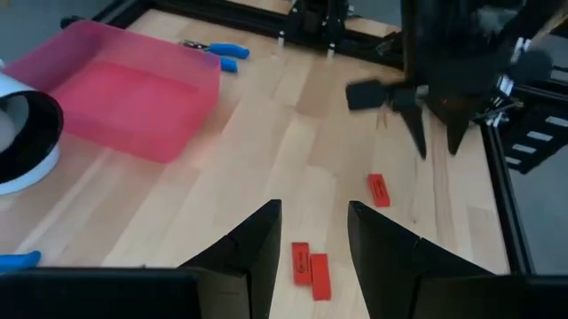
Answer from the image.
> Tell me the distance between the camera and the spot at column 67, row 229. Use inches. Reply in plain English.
Along the camera's viewing axis, the spot at column 67, row 229 is 13.0 inches out.
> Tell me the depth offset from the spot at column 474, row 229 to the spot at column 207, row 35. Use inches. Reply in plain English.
Relative to the spot at column 474, row 229, the spot at column 207, row 35 is further back by 8.3 inches.
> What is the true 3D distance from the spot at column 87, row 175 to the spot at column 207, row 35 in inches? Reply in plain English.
The estimated distance from the spot at column 207, row 35 to the spot at column 87, row 175 is 14.7 inches.
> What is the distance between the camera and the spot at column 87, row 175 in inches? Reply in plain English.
By my estimate, the spot at column 87, row 175 is 14.8 inches from the camera.
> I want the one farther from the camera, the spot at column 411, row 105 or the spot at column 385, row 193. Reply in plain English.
Between the spot at column 411, row 105 and the spot at column 385, row 193, the one lying at greater depth is the spot at column 385, row 193.
